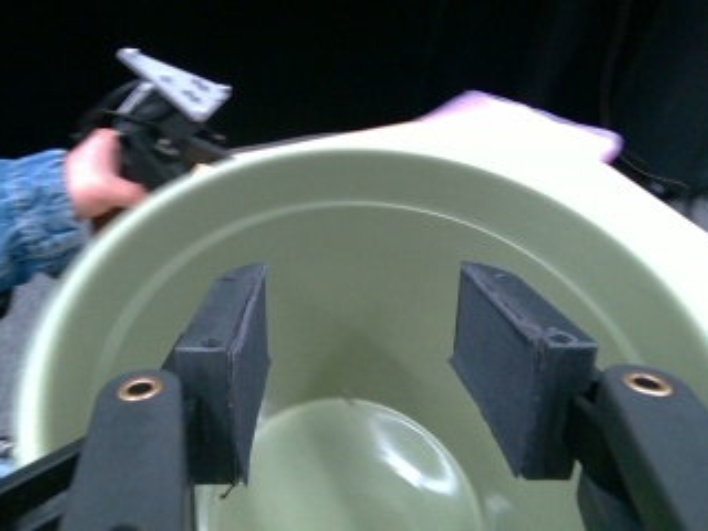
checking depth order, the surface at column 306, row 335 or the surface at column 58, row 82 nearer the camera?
The surface at column 306, row 335.

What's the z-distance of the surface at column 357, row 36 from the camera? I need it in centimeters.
About 131.9 cm.

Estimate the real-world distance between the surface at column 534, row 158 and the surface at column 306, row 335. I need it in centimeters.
About 46.0 cm.

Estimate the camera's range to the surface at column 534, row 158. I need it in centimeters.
About 61.4 cm.

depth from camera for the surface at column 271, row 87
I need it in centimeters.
About 130.6 cm.

